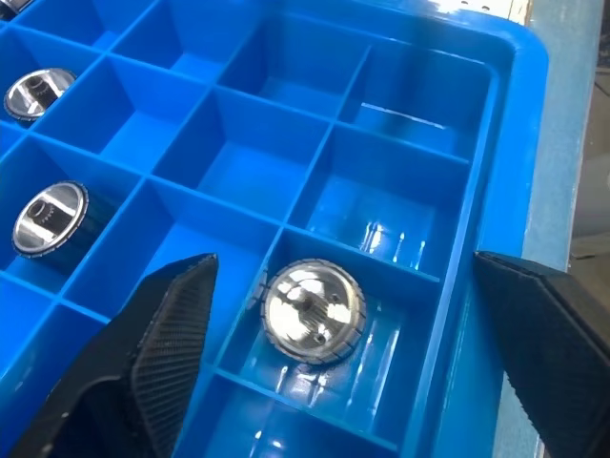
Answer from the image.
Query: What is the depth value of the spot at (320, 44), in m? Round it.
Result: 0.17 m
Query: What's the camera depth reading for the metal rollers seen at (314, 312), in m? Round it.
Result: 0.12 m
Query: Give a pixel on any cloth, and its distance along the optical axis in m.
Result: I'd need a view that shows the cloth, and this one doesn't.
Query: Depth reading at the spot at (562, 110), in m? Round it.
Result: 0.19 m
